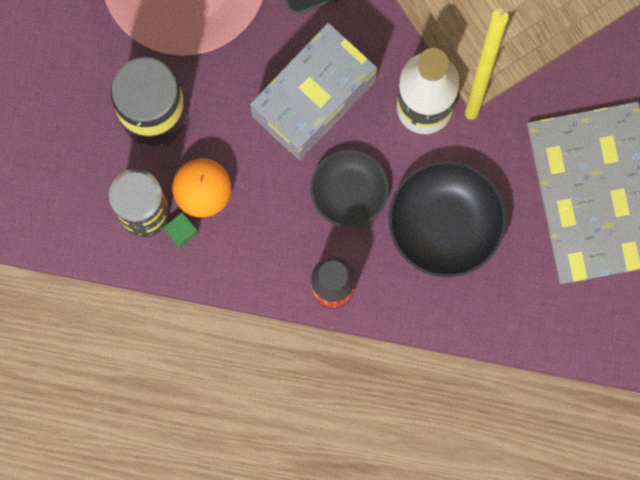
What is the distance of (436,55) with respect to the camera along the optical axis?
2512 millimetres

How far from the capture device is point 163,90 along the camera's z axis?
2596 mm

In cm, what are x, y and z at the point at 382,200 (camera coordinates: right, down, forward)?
(6.6, -4.2, 271.1)

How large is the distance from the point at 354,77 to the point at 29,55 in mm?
358

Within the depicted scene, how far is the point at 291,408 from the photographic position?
353.5 centimetres

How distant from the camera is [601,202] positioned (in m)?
2.71

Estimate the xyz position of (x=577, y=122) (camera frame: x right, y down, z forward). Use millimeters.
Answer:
(274, -125, 2726)

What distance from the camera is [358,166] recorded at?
2726 mm

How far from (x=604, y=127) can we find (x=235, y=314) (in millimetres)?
954

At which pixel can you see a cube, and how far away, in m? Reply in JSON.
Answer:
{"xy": [180, 230], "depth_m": 2.699}

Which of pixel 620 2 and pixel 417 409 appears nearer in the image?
pixel 620 2

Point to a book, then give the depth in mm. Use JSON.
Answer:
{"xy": [591, 189], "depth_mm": 2716}

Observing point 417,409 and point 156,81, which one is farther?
point 417,409

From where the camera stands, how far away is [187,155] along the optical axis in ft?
8.97

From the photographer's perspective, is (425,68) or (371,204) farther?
(371,204)

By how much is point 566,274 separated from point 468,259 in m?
0.10

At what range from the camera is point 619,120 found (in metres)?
2.73

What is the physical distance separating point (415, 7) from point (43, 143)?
0.42 metres

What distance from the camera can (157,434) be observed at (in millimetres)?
3531
